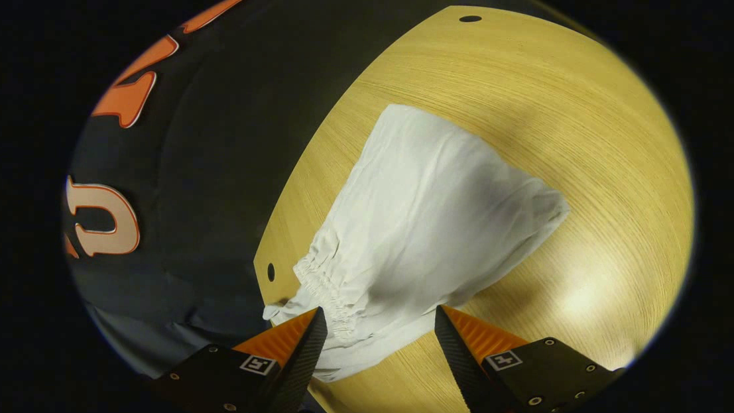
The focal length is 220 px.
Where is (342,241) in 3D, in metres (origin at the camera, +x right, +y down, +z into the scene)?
(-0.031, 0.050, 0.264)

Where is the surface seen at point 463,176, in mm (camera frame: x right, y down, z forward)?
(71, -27, 145)

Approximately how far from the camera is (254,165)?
42.0cm

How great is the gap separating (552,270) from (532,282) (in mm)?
21

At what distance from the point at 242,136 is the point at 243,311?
1.865 ft

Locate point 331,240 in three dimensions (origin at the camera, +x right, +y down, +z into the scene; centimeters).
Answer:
(-4.7, 5.1, 27.3)

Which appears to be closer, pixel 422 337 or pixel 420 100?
pixel 422 337

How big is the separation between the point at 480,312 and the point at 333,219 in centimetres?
21.9

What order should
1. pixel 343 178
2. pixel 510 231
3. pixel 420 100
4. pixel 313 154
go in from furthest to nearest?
1. pixel 313 154
2. pixel 343 178
3. pixel 420 100
4. pixel 510 231

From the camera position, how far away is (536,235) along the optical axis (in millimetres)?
113

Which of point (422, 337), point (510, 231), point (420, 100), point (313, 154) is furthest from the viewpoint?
point (313, 154)

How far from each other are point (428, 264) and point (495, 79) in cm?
25.5

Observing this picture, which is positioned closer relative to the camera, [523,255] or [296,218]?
[523,255]

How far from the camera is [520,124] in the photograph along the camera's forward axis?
0.15 m

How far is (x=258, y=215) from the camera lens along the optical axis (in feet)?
1.66

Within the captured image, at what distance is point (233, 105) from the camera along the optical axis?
0.31m

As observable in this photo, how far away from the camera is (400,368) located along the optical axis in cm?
19.0

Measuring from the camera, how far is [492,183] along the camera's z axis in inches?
5.08

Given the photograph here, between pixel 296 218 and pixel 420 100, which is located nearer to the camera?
pixel 420 100

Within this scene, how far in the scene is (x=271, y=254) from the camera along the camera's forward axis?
493mm

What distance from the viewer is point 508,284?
0.449 feet

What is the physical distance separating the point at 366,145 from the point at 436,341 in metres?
0.27

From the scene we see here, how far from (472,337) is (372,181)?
0.20 metres
